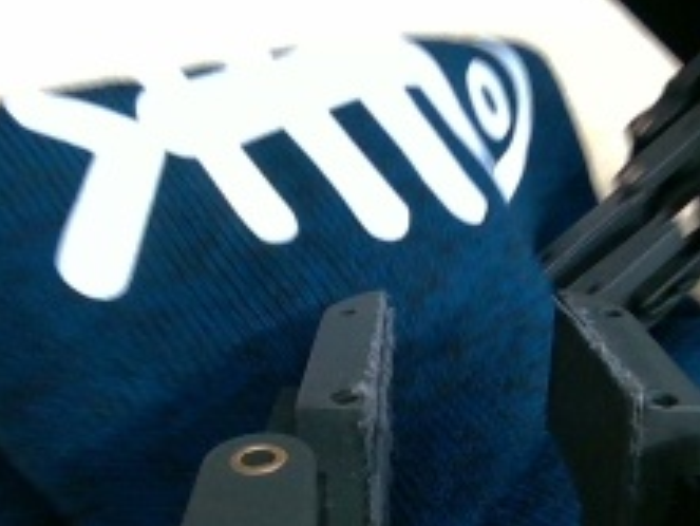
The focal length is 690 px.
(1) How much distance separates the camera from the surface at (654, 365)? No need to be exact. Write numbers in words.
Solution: eight centimetres
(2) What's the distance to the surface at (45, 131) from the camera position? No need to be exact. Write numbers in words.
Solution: eleven centimetres
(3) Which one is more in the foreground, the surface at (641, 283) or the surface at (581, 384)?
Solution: the surface at (581, 384)
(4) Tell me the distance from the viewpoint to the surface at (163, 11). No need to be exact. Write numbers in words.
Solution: twenty-three centimetres
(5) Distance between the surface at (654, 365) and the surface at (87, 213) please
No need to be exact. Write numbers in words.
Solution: eight centimetres
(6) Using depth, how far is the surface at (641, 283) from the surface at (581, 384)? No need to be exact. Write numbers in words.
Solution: ten centimetres
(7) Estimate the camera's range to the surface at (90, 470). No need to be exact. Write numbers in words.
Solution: nine centimetres
